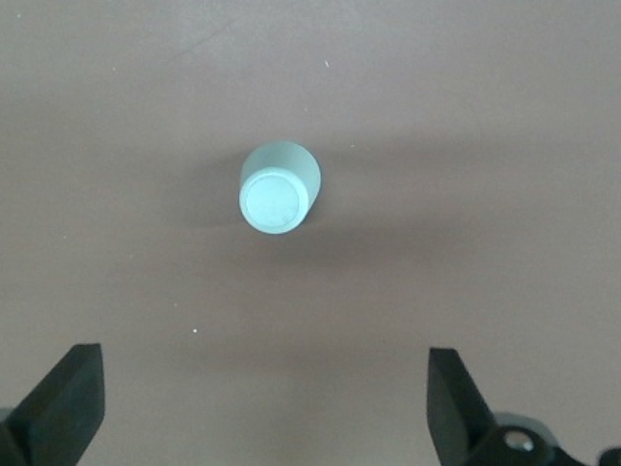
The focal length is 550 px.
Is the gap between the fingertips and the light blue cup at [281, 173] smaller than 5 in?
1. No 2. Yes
1
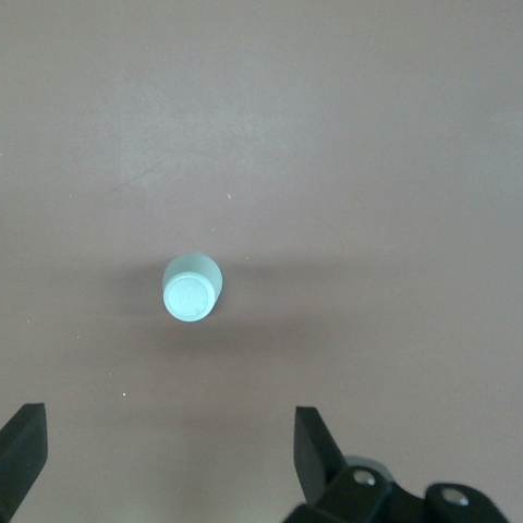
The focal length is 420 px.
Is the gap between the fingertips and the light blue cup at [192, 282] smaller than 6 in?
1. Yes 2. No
2
